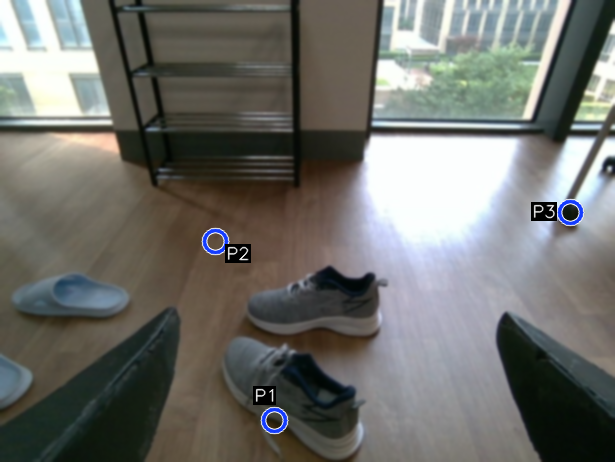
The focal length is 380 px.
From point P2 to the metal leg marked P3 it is 104.1 cm.
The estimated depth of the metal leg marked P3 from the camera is 112.9 cm.
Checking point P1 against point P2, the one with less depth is point P1.
